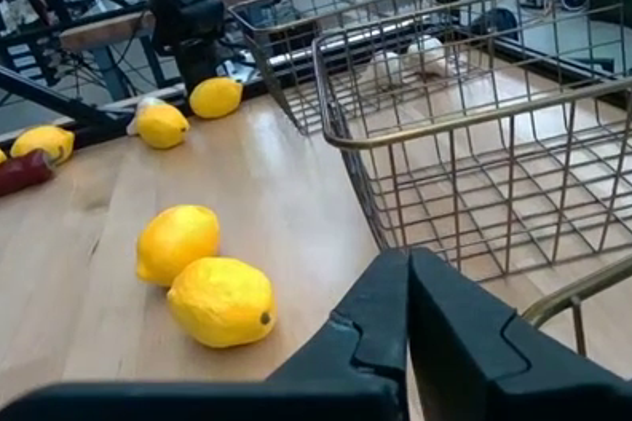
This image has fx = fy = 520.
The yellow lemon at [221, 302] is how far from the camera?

Approx. 11.2 inches.

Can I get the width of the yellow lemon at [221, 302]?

Approx. 2.4 inches.

